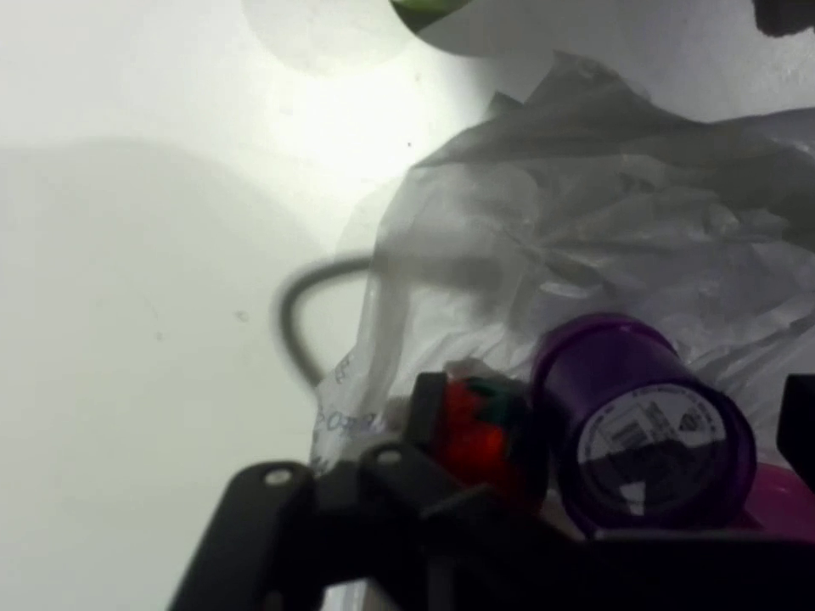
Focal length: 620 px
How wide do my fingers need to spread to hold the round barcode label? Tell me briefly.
The round barcode label: about 4cm.
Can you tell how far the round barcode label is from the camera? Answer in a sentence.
That's 15cm.
